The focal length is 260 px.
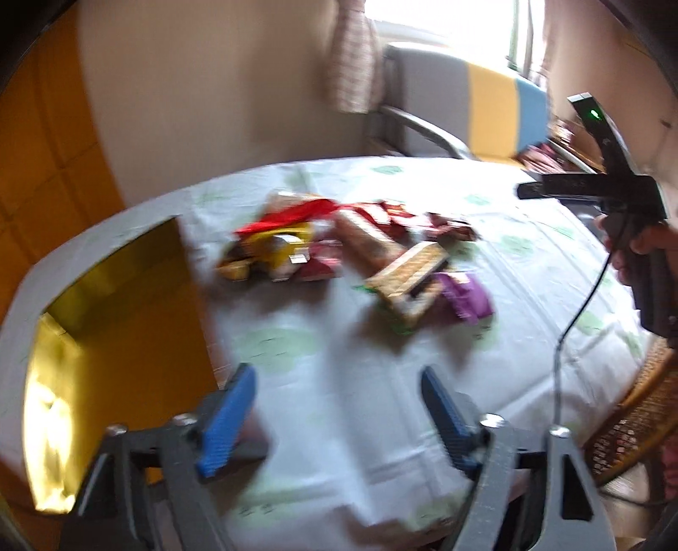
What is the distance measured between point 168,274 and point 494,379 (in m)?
0.350

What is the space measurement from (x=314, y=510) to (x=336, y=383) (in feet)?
0.310

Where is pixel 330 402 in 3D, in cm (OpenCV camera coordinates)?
(-0.4, 7.6, 17.5)

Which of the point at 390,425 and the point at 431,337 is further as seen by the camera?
the point at 431,337

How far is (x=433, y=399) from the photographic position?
9.3cm

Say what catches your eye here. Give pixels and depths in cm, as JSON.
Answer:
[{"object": "gold-lined box", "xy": [126, 305], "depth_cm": 23.2}]

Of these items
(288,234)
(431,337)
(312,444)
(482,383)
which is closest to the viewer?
(312,444)

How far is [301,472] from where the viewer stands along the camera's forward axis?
0.142 meters

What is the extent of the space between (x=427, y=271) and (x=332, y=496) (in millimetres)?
199

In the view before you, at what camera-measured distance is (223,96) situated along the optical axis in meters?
0.849

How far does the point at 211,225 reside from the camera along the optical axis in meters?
0.311

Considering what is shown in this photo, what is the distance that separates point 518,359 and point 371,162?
40.6 centimetres

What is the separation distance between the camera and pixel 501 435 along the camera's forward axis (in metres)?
0.063

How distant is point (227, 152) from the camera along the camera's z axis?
108.5 cm

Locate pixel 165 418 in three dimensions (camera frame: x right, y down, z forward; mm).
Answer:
(-138, 99, 159)

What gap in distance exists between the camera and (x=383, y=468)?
143 millimetres

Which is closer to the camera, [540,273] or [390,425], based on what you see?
[390,425]

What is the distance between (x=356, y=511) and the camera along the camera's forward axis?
0.124 m
